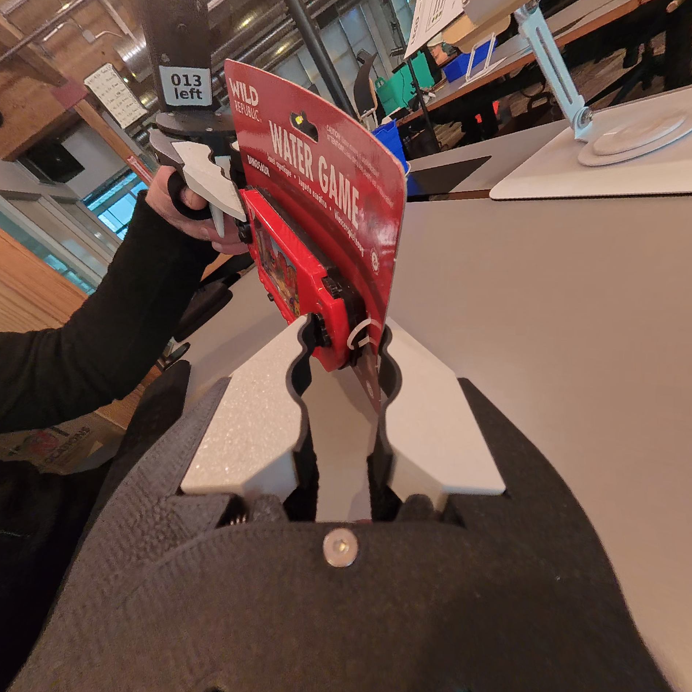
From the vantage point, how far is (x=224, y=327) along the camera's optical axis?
2.022 feet

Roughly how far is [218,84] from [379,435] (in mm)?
6824

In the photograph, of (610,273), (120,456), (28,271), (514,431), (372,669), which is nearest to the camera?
(372,669)

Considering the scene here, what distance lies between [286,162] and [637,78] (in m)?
2.741

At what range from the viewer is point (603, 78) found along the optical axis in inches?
91.57

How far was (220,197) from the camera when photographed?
0.674 ft

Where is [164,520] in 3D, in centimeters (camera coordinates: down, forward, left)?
(3.4, 5.6, 3.5)

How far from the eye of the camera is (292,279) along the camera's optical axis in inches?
6.38

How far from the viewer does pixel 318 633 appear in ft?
0.134

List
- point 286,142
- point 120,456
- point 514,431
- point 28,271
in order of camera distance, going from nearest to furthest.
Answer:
point 514,431 → point 286,142 → point 120,456 → point 28,271

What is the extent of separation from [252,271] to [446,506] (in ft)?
2.888

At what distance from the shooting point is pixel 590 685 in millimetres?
37

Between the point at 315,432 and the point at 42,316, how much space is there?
2.653ft

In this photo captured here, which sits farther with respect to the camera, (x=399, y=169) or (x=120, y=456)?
(x=120, y=456)

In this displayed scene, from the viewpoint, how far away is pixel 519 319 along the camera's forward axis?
0.700 feet

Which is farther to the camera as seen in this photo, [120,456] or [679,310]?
[120,456]

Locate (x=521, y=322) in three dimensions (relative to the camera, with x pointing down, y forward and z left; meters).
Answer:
(-0.017, 0.211, -0.125)

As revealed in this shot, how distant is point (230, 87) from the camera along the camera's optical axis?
0.179m

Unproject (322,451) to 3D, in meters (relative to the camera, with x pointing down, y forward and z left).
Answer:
(0.083, 0.230, 0.019)

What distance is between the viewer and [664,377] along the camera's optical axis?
0.469ft

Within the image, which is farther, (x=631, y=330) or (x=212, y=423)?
(x=631, y=330)

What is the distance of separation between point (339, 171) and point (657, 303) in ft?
0.632

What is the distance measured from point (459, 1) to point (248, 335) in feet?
1.591
